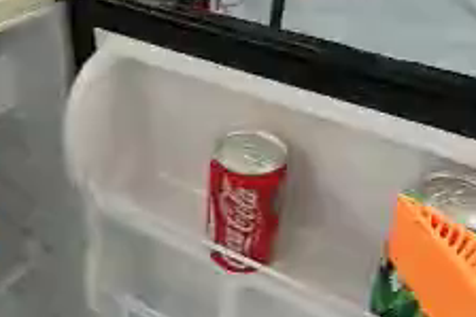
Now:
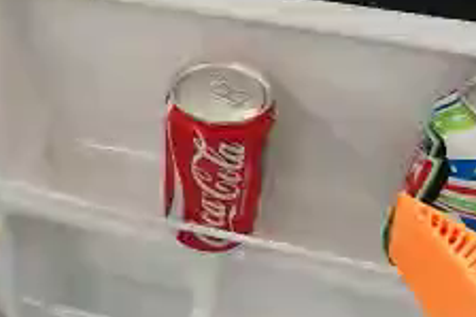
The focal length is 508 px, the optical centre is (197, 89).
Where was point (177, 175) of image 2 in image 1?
[211, 207]
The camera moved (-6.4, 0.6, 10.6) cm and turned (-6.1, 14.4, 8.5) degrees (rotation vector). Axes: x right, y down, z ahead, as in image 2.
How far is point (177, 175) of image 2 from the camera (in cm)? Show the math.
In image 1: (211, 207)
Lens distortion: small
Corrected for the turn = (211, 207) rotated by (6.1, -14.4, -8.5) degrees = (96, 159)
Shift in x = 96 - 177 = -81 px
Pixels from centre = 96 - 197 = -101 px
Depth = (focal length × move right - pixels from centre × move ahead) / shift = (508 × (-6.4) - (-101) × 10.6) / (-81) = (-3251.2 - (-1070.6)) / (-81) = -2180.6 / (-81) = 26.9 cm
